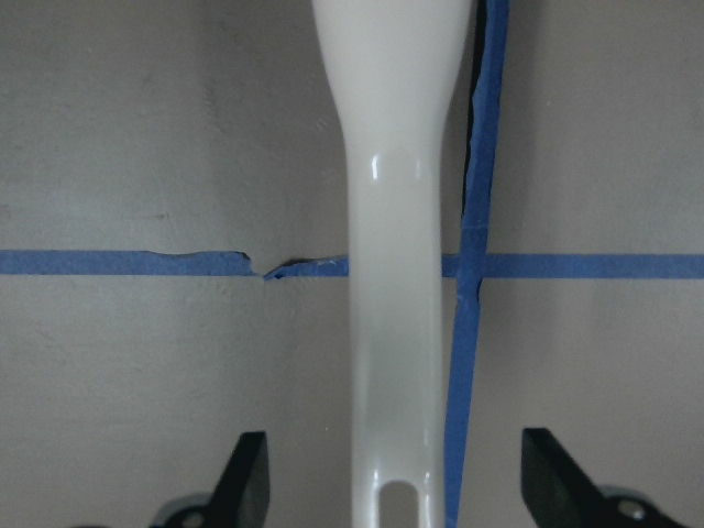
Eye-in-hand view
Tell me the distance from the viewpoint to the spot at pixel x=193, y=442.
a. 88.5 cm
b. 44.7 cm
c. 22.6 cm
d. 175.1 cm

c. 22.6 cm

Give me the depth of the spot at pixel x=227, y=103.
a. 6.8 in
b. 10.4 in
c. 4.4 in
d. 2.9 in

a. 6.8 in

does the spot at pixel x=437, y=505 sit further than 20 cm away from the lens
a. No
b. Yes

a. No

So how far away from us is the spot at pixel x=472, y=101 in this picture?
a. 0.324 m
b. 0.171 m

b. 0.171 m

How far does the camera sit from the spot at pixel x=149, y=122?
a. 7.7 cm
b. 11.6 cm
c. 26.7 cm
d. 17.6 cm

d. 17.6 cm

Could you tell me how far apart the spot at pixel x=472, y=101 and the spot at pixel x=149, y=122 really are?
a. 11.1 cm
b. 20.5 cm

a. 11.1 cm

